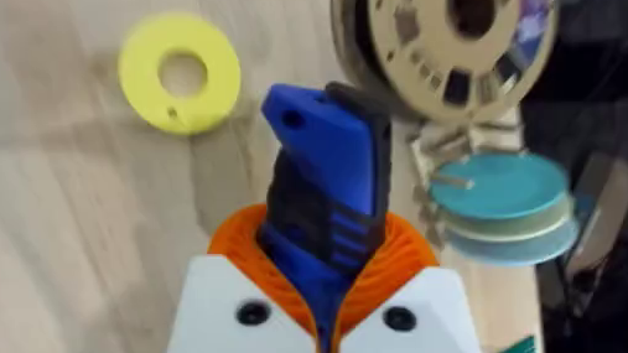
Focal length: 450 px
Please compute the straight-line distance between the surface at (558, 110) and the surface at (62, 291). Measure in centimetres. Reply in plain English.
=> The surface at (62, 291) lies at a distance from the surface at (558, 110) of about 170.1 cm.
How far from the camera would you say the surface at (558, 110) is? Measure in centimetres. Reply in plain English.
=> The surface at (558, 110) is at a depth of 162.9 cm.
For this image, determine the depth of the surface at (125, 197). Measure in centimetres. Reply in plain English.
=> The range from the camera to the surface at (125, 197) is 34.9 cm.
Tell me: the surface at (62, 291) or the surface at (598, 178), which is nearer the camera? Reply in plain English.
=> Between the surface at (598, 178) and the surface at (62, 291), the nearer to the camera turns out to be the surface at (62, 291).
